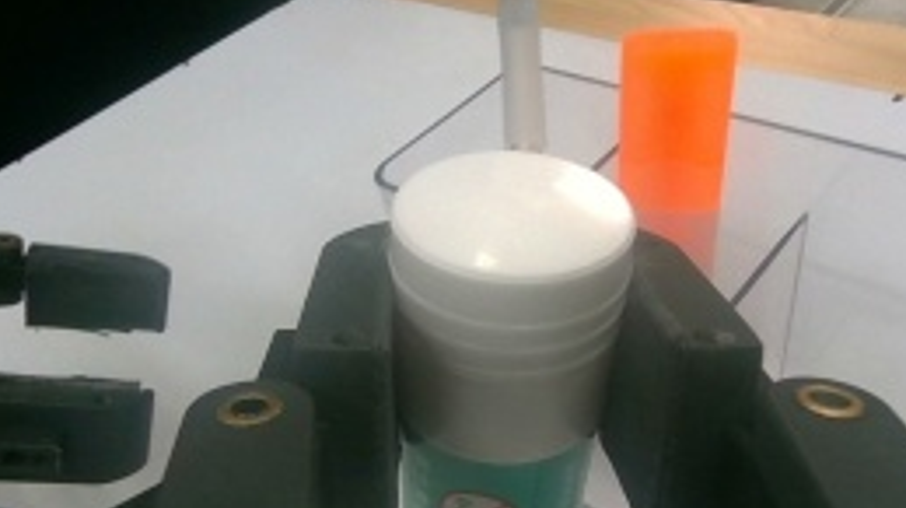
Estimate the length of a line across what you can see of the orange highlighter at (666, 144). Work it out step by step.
Physical span ≈ 2.3 cm
Edge pixels: (620, 140), (725, 151)
Apparent span = √((725 − 620)² + (151 − 140)²) = 106 px
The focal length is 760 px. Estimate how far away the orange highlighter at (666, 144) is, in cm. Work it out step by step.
Distance = focal length × physical span / apparent span = 760 × 2.3 / 106 = 16.5 cm
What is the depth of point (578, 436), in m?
0.10
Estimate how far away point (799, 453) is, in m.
0.07
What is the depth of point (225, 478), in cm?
6.1
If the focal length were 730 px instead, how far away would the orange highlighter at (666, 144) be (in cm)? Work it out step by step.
Distance = focal length × physical span / apparent span = 730 × 2.3 / 106 = 15.8 cm
